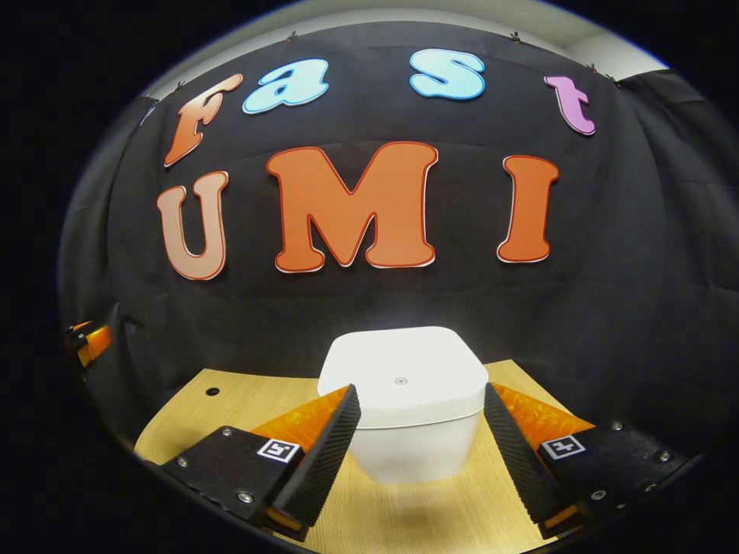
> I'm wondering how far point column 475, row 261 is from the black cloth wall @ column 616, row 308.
49.4 cm
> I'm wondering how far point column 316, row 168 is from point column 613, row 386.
109.7 cm
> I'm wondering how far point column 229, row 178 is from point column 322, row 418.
58.0 cm
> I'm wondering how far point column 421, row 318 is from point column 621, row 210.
71.1 cm
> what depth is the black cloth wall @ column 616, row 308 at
43.6 cm
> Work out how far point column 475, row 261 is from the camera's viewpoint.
52.1 cm
